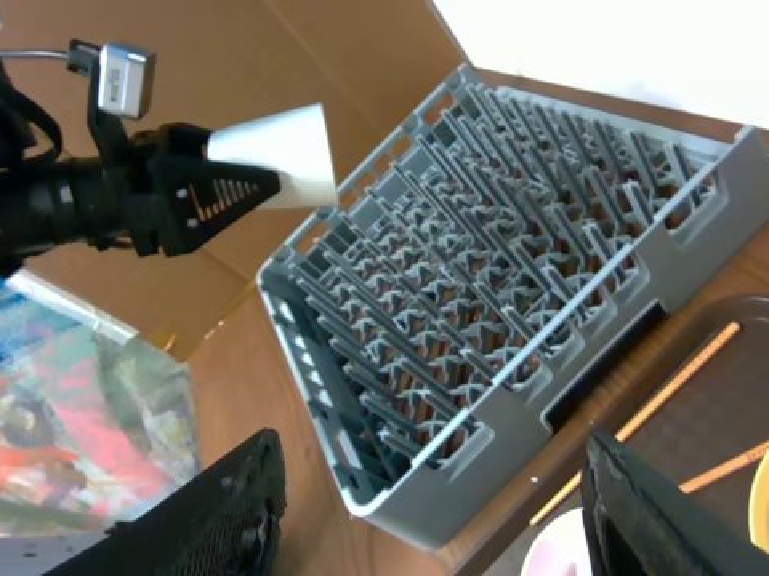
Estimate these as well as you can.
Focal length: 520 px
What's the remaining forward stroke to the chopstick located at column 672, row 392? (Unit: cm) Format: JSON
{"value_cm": 28.3}

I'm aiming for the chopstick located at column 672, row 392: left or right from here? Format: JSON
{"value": "right"}

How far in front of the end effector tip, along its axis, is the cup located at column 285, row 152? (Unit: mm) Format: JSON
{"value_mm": 291}

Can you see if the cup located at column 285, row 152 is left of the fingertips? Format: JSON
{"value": true}

